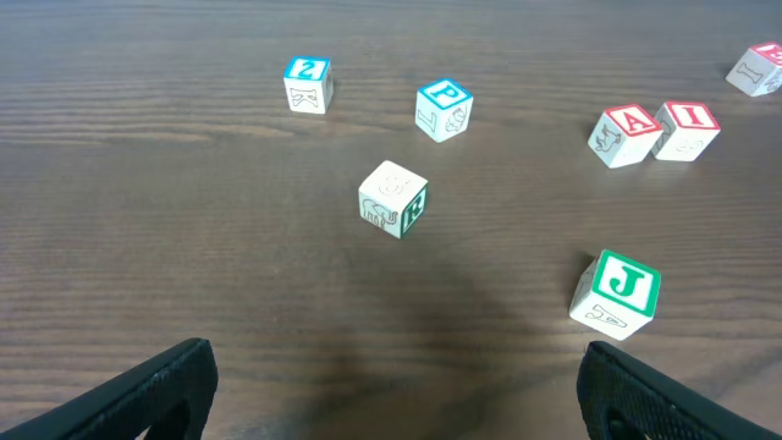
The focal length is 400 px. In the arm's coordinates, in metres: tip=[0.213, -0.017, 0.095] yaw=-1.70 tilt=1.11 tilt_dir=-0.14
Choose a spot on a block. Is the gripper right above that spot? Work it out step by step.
Block: at (395, 190)
Spot straight below the gripper: (384, 437)
Gap right in the picture ≈ 0.004 m
Gap up in the picture ≈ 0.122 m
Picture right, in the arm's axes = (cos(yaw), sin(yaw)) = (cos(-1.70), sin(-1.70)) = (-0.129, -0.992)
Picture up, in the arm's axes = (-sin(yaw), cos(yaw)) = (0.992, -0.129)
Move = gap right × picture right + gap up × picture up = 0.004 × (-0.129, -0.992) + 0.122 × (0.992, -0.129) = (0.121, -0.020) m
New position = tip + move = (0.213, -0.017) + (0.121, -0.020) = (0.334, -0.037) m
Length of the move = √(0.121² + (-0.020)²) = 0.123 m
Lined up (within 0.02 m)? 0.123 ≥ 0.02, so no
